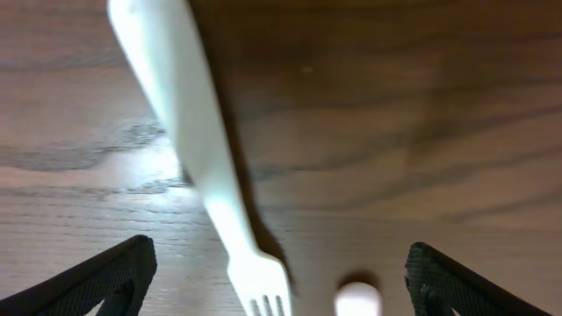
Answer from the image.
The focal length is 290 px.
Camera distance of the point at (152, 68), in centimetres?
The point at (152, 68) appears at a camera distance of 9.0 centimetres.
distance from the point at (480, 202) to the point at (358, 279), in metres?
The distance from the point at (480, 202) to the point at (358, 279) is 0.066 metres.
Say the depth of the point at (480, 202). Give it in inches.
Seen from the camera, the point at (480, 202) lies at a depth of 4.7 inches.
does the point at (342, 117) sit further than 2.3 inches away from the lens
Yep.
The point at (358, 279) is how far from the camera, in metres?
The point at (358, 279) lies at roughly 0.141 metres from the camera.
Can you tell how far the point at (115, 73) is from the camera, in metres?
The point at (115, 73) has a depth from the camera of 0.093 metres.
